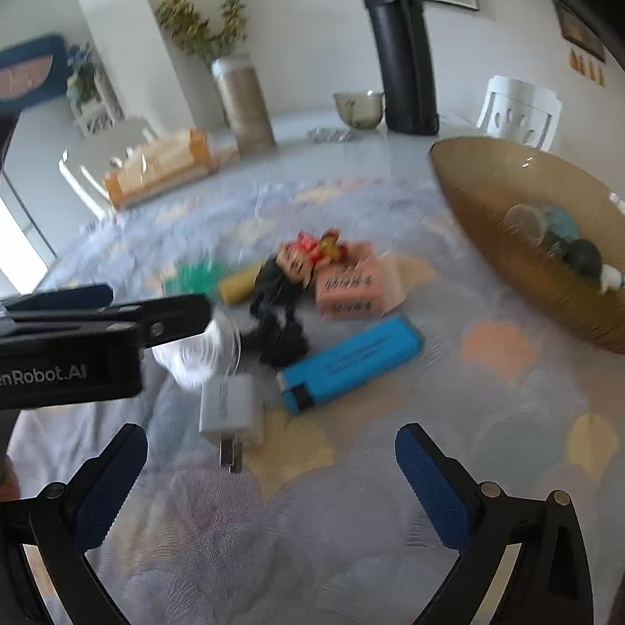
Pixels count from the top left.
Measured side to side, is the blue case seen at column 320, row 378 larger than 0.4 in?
yes
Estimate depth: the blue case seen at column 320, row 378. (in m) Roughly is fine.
~0.15 m
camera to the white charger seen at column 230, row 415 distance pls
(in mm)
~131 mm
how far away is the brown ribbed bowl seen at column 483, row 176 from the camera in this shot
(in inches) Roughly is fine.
~8 in
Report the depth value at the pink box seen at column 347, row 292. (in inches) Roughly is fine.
~7 in
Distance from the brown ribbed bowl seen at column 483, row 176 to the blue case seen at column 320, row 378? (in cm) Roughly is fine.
~27 cm
